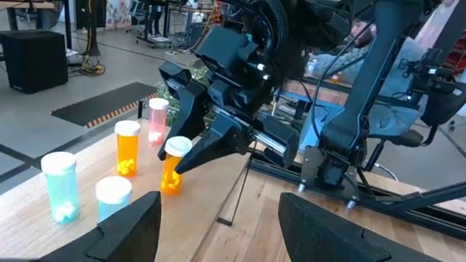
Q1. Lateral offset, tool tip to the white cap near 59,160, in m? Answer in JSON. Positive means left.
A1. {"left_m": 0.128}

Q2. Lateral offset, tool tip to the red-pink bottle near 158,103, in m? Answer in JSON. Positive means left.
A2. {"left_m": 0.067}

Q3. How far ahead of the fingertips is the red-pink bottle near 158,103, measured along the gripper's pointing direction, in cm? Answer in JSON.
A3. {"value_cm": 28.7}

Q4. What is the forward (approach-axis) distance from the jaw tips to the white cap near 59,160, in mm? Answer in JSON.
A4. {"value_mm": 120}

